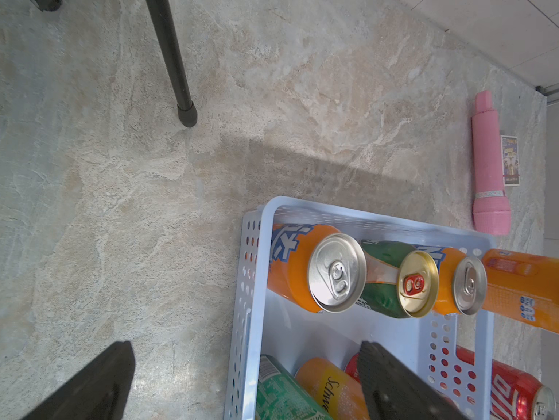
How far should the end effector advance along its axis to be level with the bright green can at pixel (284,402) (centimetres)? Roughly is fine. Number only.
5
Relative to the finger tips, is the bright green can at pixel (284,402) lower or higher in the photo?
lower
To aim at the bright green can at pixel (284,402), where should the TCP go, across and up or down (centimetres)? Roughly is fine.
3 to the right, then 13 down
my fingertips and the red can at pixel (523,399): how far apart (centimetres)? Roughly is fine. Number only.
42
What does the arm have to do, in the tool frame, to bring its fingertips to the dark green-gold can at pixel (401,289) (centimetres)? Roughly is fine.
13 to the right, then 6 down, then 9 forward
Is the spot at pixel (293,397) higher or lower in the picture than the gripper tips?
lower
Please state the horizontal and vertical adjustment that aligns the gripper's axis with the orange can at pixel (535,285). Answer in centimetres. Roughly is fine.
31 to the right, then 9 down
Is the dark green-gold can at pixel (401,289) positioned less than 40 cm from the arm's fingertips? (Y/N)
Y
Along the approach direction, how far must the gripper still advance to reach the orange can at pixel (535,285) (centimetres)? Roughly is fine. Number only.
14
